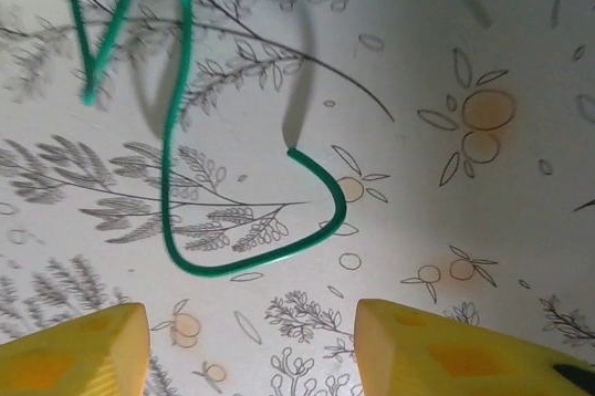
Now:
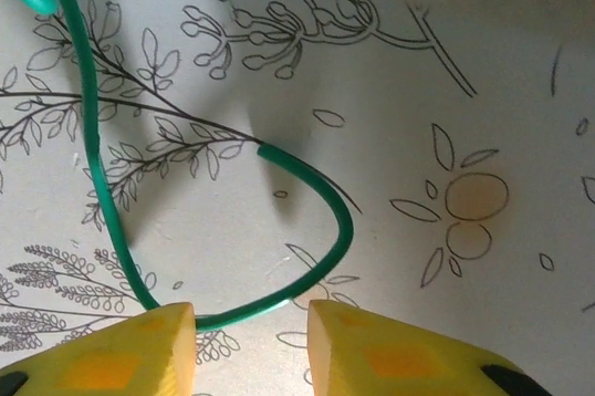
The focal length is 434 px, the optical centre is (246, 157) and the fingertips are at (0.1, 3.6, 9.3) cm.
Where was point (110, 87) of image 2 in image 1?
[202, 15]
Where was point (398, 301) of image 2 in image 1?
[420, 197]
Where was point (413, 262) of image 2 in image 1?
[433, 164]
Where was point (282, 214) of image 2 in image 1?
[330, 120]
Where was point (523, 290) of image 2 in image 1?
[525, 191]
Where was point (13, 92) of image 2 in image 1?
[127, 17]
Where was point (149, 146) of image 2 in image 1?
[228, 62]
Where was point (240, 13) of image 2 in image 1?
out of view
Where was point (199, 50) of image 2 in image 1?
out of view
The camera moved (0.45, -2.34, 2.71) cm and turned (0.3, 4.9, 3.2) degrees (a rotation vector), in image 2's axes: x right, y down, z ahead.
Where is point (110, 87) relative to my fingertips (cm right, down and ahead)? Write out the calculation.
Same point in image 1: (202, 15)
Lens distortion: small
Corrected for the turn = (202, 15) rotated by (-0.3, -4.9, -3.2) degrees = (156, 19)
Disparity in y = 19 − 87 = -68 px
Pixels from centre = 19 − 157 = -138 px
Depth = (focal length × move down − pixels from centre × move ahead) / disparity = (434 × (-2.34) − (-138) × 2.71) / (-68) = (-1015.56 − (-373.98)) / (-68) = -641.58 / (-68) = 9.4 cm
Right of the camera = (x − centre x) × depth / focal length = (110 − 246) × 9.4 / 434 = -2.9 cm
Down from the camera = (y − centre y) × depth / focal length = (87 − 157) × 9.4 / 434 = -1.5 cm
From the fingertips = (right, down, depth) − fingertips = (-2.9, -1.5, 9.4) − (0.1, 3.6, 9.3) = (-3.0, -5.1, 0.1) cm
Between the fingers? no
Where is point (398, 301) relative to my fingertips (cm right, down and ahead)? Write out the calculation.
Same point in image 1: (420, 197)
Lens distortion: small
Corrected for the turn = (420, 197) rotated by (-0.3, -4.9, -3.2) degrees = (380, 190)
Disparity in y = 190 − 301 = -111 px
Pixels from centre = 190 − 157 = 33 px
Depth = (focal length × move down − pixels from centre × move ahead) / disparity = (434 × (-2.34) − 33 × 2.71) / (-111) = (-1015.56 − 89.43) / (-111) = -1104.99 / (-111) = 10.0 cm
Right of the camera = (x − centre x) × depth / focal length = (398 − 246) × 10.0 / 434 = 3.5 cm
Down from the camera = (y − centre y) × depth / focal length = (301 − 157) × 10.0 / 434 = 3.3 cm
From the fingertips = (right, down, depth) − fingertips = (3.5, 3.3, 10.0) − (0.1, 3.6, 9.3) = (3.4, -0.3, 0.7) cm
Between the fingers? maybe
